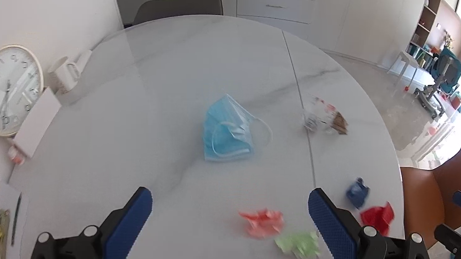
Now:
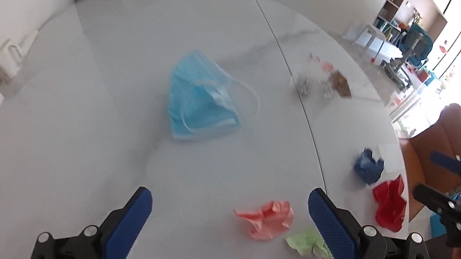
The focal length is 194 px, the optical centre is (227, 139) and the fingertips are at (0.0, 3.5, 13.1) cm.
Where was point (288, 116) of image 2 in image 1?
[295, 147]
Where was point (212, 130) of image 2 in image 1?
[232, 156]
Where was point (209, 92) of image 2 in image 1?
[231, 130]
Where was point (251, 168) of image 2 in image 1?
[257, 185]
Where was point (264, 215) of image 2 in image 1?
[261, 219]
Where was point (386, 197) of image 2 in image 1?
[371, 220]
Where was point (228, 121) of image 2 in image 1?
[244, 150]
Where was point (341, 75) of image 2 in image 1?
[340, 115]
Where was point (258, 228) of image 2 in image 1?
[253, 226]
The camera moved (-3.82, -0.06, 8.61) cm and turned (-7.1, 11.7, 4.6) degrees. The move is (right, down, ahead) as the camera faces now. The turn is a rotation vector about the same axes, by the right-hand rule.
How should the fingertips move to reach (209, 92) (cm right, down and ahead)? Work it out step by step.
In image 1: (231, 130)
Lens distortion: small
With the camera's turn undone = (231, 130) rotated by (7.1, -11.7, -4.6) degrees = (189, 107)
Shift in x = 189 - 209 = -20 px
Pixels from centre = 189 - 227 = -38 px
Depth = (focal length * move right - pixels from centre * move ahead) / shift = (194 * (-3.82) - (-38) * 8.61) / (-20) = (-741.08 - (-327.18)) / (-20) = -413.9 / (-20) = 20.7 cm
Right of the camera: about -2.0 cm
Down from the camera: about -5.2 cm
Offset = (right, down, depth) - fingertips = (-2.0, -5.2, 20.7) - (0.0, 3.5, 13.1) = (-2.0, -8.7, 7.6) cm
Between the fingers? no
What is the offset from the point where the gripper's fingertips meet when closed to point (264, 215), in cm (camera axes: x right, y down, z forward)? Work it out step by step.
In image 1: (261, 219)
Lens distortion: small
With the camera's turn undone = (261, 219) rotated by (7.1, -11.7, -4.6) degrees = (225, 190)
Shift in x = 225 - 264 = -39 px
Pixels from centre = 225 - 227 = -2 px
Depth = (focal length * move right - pixels from centre * move ahead) / shift = (194 * (-3.82) - (-2) * 8.61) / (-39) = (-741.08 - (-17.22)) / (-39) = -723.86 / (-39) = 18.6 cm
Right of the camera: about 3.8 cm
Down from the camera: about 7.9 cm
Offset = (right, down, depth) - fingertips = (3.8, 7.9, 18.6) - (0.0, 3.5, 13.1) = (3.8, 4.4, 5.5) cm
Between the fingers? no
